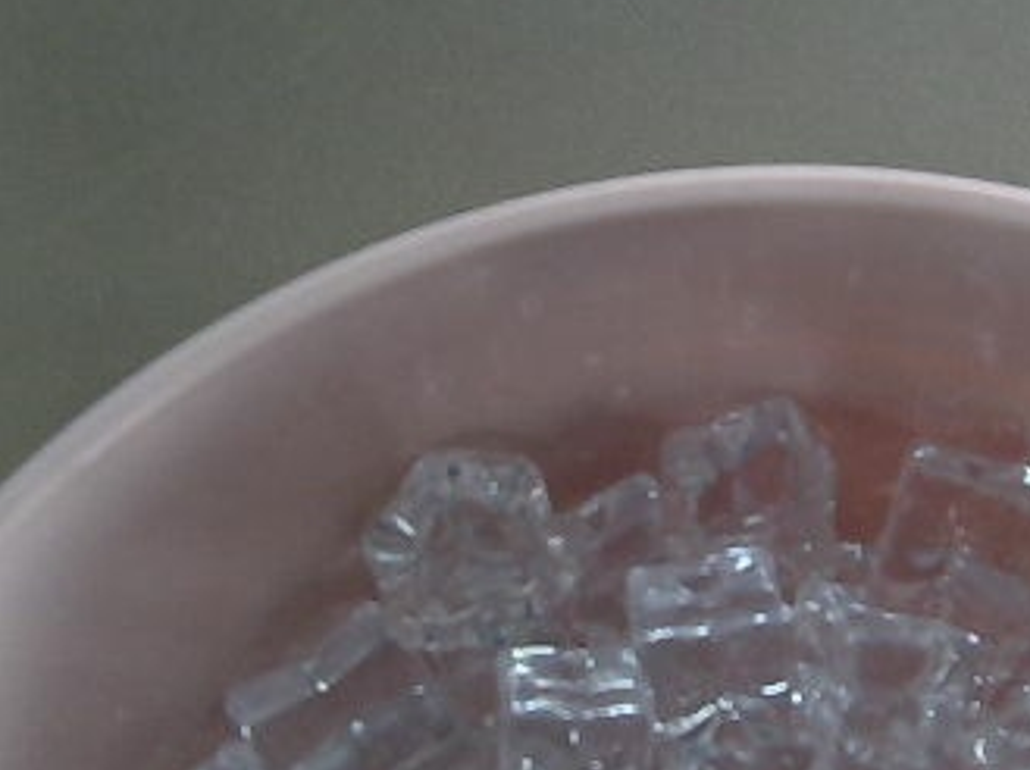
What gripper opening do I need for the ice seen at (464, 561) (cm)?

2.2 cm

